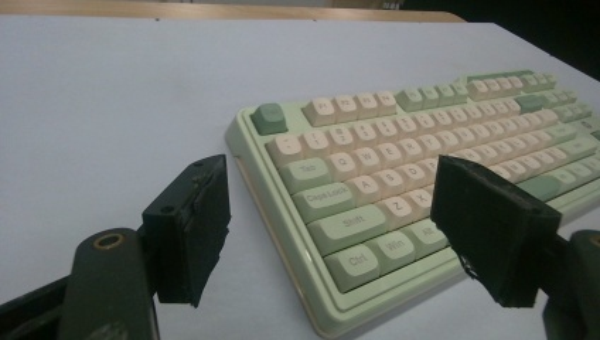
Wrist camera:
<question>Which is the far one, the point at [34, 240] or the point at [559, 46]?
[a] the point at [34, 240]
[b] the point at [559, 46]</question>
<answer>[b]</answer>
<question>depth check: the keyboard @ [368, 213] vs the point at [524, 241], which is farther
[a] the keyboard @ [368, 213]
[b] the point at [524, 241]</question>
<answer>[a]</answer>
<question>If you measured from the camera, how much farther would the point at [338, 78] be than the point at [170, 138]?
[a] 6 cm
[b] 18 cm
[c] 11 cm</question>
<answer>[c]</answer>
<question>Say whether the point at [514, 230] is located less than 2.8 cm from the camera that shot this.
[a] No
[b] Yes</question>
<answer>[a]</answer>
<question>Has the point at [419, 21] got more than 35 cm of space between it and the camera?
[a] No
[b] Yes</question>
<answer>[b]</answer>
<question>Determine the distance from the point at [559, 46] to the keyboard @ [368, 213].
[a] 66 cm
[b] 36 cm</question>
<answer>[a]</answer>
